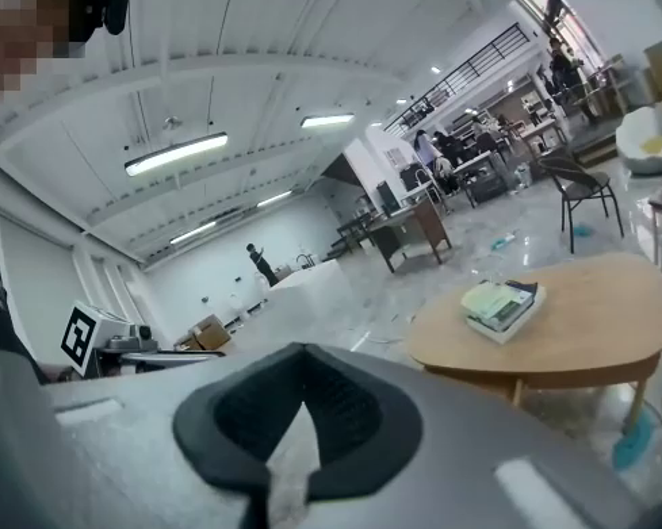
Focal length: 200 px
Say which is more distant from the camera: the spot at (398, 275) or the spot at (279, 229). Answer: spot at (279, 229)
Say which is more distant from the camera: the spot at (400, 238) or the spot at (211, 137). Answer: spot at (400, 238)
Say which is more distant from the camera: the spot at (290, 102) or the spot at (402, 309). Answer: spot at (290, 102)
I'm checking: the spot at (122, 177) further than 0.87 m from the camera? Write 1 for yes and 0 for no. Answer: 1
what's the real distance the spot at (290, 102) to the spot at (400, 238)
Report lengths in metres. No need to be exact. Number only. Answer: 2.6
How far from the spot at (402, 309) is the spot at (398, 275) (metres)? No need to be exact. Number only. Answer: 0.9
